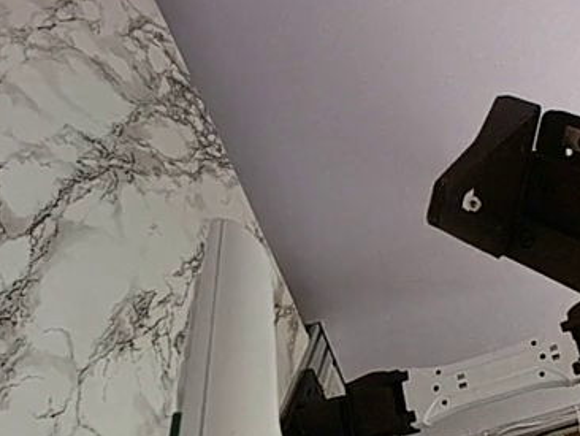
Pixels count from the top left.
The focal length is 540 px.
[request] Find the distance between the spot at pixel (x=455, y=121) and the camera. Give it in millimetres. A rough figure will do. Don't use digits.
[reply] Six hundred eighty-four millimetres.
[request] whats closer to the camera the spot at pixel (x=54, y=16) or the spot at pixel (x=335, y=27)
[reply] The spot at pixel (x=54, y=16).
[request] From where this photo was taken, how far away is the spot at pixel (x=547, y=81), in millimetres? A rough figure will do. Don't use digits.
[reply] Six hundred forty-two millimetres.
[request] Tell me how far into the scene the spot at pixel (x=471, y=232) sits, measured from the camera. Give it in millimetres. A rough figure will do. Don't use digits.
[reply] One hundred eighty-eight millimetres.
